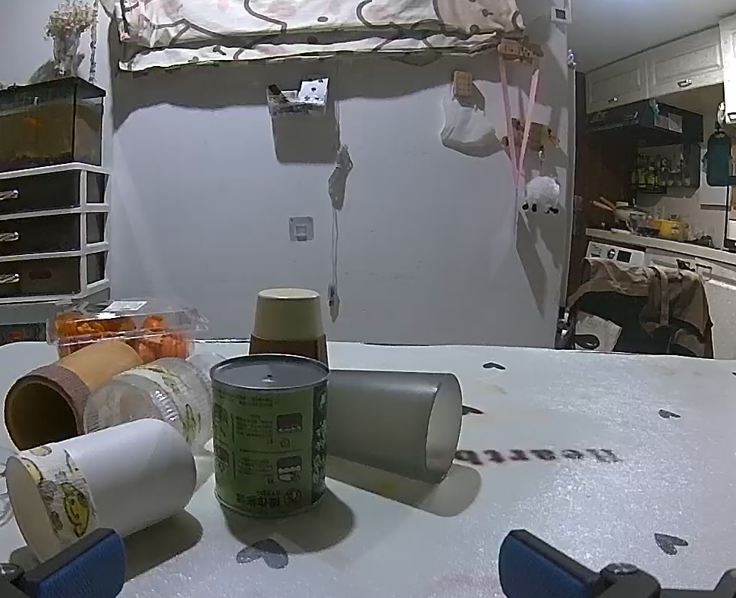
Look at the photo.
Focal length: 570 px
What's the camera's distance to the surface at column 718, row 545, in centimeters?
29.4 cm

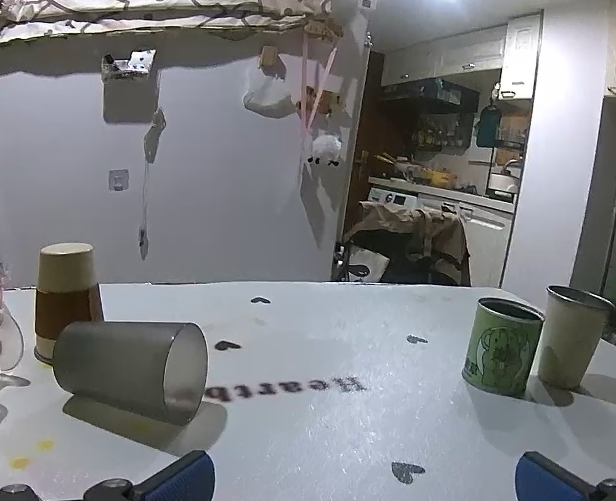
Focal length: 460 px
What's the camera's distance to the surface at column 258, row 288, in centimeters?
70.0 cm

